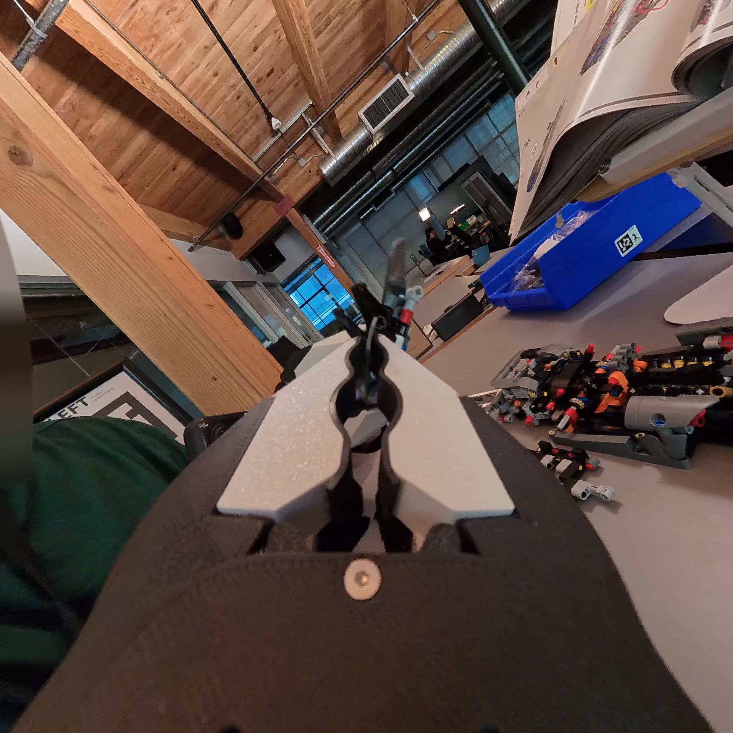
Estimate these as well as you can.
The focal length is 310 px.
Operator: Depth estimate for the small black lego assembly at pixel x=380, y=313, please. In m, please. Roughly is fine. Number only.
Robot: 0.14
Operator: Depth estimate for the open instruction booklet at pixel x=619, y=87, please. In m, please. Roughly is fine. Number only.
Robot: 0.22
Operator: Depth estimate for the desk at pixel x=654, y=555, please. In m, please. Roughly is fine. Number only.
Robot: 0.18
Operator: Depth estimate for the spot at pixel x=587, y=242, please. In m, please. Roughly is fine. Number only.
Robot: 0.48
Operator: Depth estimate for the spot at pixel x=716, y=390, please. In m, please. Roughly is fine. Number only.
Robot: 0.20
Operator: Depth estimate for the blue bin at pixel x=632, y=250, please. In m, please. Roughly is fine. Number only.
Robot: 0.49
